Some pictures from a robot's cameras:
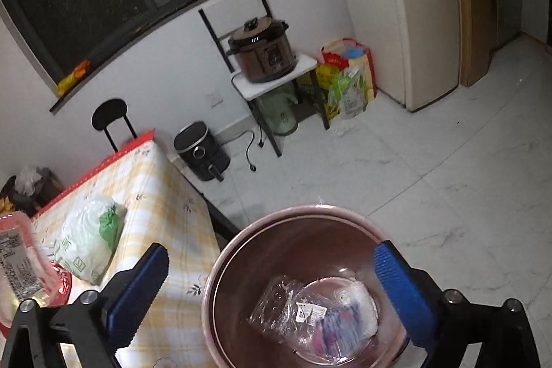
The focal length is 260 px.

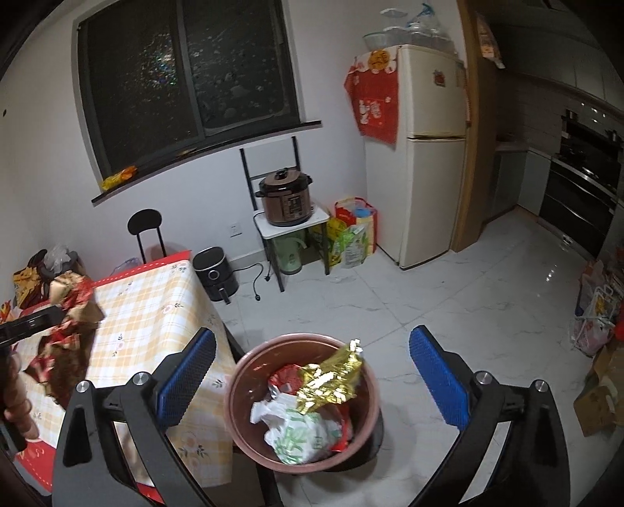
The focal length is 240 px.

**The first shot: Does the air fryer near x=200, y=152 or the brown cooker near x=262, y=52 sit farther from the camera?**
The air fryer is farther.

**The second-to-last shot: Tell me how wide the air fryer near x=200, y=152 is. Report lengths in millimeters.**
Close to 222 millimetres.

